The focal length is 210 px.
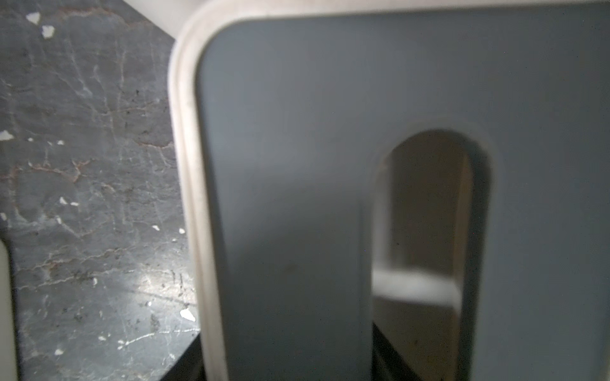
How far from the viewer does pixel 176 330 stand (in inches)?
4.89

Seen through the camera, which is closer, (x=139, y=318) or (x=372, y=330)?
(x=372, y=330)

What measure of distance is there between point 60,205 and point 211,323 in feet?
0.39

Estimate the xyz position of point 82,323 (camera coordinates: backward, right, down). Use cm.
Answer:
(-12.1, -12.0, 7.0)

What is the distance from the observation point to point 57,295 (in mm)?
118

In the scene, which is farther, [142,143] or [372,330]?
[142,143]

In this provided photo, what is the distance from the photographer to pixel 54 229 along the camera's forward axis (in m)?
0.11

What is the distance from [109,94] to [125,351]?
0.437ft

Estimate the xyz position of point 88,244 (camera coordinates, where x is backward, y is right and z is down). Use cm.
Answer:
(-11.4, -11.0, 2.7)

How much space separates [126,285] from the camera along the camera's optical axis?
0.390ft

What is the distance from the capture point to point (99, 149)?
0.11 meters

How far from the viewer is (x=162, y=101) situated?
105 millimetres

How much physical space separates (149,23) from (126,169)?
6.6 centimetres

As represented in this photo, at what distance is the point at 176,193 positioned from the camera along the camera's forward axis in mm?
112

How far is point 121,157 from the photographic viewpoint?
0.355 feet

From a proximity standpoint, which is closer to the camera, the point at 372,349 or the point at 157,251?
the point at 372,349

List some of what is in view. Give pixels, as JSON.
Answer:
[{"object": "grey lid", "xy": [297, 165]}]

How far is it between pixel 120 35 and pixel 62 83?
36 millimetres
